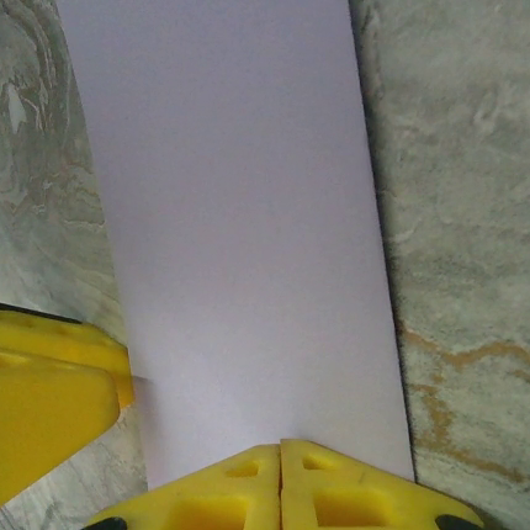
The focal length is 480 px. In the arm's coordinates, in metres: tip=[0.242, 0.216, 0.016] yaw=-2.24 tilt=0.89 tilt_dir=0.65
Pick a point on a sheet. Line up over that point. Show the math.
Sheet: pixel (239, 210)
Going straight down, the gripper lands at: (296, 459)
Offset right in the image ≈ -0.013 m
Offset up in the image ≈ 0.048 m
Image right, in the arm's axes = (cos(yaw), sin(yaw)) = (cos(-2.24), sin(-2.24)) = (-0.620, -0.784)
Image up, in the arm's axes = (-sin(yaw), cos(yaw)) = (0.784, -0.620)
Move = offset right × image right + offset up × image up = -0.013 × (-0.620, -0.784) + 0.048 × (0.784, -0.620) = (0.046, -0.020) m
New position = tip + move = (0.242, 0.216) + (0.046, -0.020) = (0.288, 0.196) m
Distance to move = √(0.046² + (-0.020)²) = 0.050 m
Lined up to begin with (within 0.02 m)? 0.050 ≥ 0.02, so no
